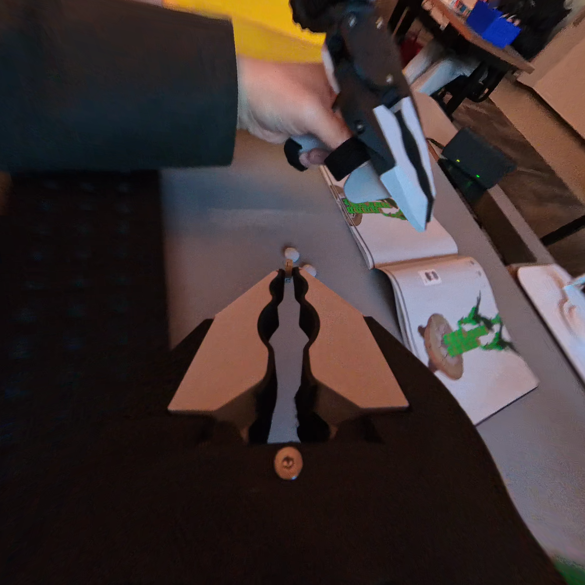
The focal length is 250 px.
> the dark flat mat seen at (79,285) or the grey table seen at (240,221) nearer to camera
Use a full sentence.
In this photo, of the dark flat mat seen at (79,285) and the grey table seen at (240,221), the one closer to the camera is the dark flat mat.
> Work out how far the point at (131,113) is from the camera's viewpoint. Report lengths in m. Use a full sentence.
From the lens, the point at (131,113) is about 0.172 m away.
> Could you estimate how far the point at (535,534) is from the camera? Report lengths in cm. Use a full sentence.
The depth of the point at (535,534) is 21.8 cm.
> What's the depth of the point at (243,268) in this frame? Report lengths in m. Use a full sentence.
The range from the camera to the point at (243,268) is 0.234 m.
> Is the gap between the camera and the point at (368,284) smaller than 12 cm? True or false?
false
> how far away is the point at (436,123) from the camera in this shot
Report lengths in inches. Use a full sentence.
Measured from the camera, the point at (436,123) is 23.2 in away.
